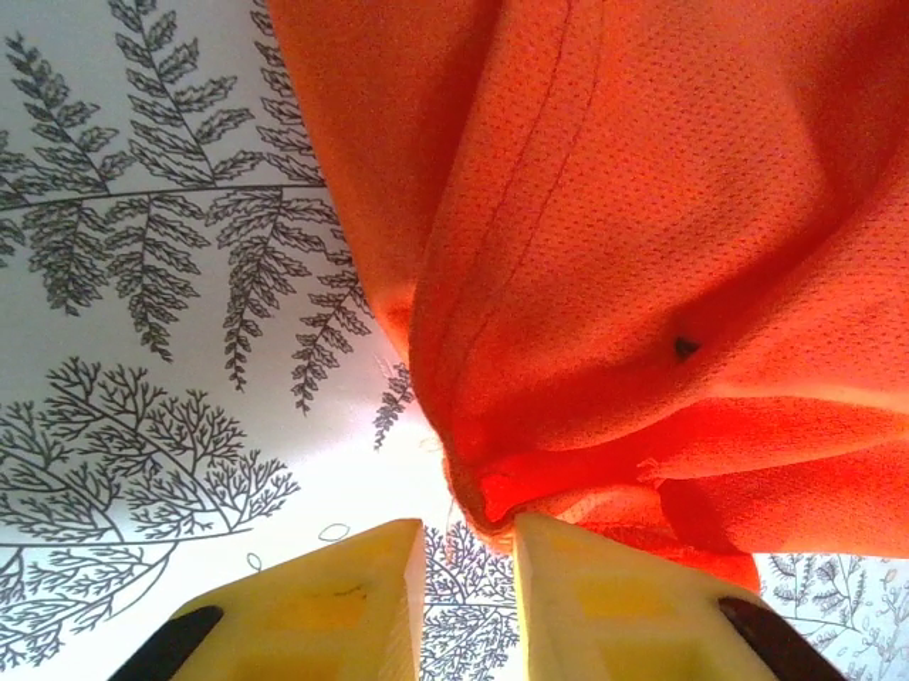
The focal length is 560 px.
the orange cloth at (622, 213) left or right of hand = Right
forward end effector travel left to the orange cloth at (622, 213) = 14 millimeters
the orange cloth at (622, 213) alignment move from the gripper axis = 23 millimeters to the right / 53 millimeters up
